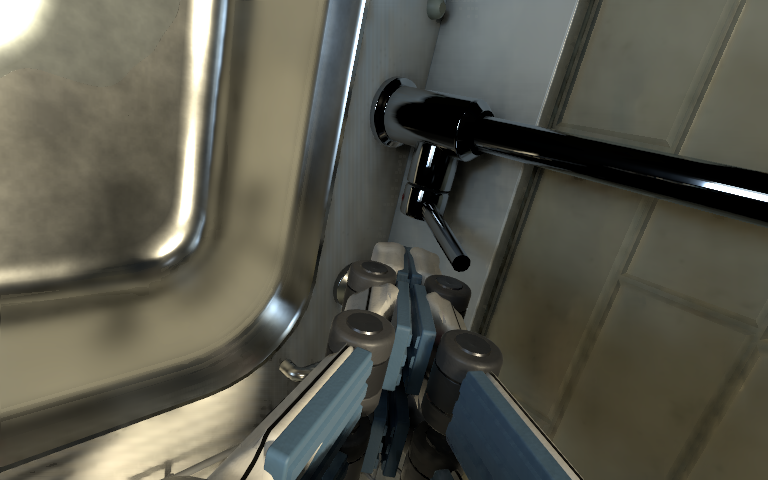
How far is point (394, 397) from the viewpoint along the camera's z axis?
116 millimetres

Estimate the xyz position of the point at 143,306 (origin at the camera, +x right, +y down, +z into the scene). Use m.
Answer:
(-0.209, 0.058, 0.349)

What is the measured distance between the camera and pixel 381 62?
292 millimetres

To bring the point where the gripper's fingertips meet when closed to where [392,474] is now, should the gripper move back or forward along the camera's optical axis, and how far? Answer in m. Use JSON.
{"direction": "back", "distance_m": 0.035}

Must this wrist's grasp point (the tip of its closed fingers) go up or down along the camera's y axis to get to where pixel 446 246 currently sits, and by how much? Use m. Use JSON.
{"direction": "up", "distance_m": 0.026}

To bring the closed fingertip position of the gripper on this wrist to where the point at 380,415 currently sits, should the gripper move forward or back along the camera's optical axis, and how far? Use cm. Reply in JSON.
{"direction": "back", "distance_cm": 3.9}

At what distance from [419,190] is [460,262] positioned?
9.3cm

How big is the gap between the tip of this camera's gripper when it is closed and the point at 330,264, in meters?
0.192

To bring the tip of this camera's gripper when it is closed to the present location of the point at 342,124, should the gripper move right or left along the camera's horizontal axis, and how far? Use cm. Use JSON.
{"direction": "left", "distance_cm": 3.3}

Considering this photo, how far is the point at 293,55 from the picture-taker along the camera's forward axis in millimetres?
303

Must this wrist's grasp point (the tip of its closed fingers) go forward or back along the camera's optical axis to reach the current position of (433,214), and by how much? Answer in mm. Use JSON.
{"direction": "forward", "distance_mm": 120}

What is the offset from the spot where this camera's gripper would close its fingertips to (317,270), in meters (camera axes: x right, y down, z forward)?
(-0.057, -0.005, 0.177)

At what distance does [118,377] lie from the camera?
0.273 m

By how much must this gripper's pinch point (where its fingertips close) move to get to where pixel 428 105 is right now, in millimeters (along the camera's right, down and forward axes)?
(27, -122, 129)

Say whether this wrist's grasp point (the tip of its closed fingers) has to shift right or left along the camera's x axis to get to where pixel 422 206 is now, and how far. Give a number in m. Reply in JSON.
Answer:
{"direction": "right", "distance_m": 0.024}

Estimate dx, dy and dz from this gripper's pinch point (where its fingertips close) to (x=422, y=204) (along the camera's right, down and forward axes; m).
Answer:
(0.024, -0.055, 0.143)

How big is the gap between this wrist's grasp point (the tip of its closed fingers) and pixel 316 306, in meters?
0.203

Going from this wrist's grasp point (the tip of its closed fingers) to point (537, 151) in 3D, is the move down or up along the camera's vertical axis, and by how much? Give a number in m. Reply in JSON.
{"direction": "up", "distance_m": 0.081}
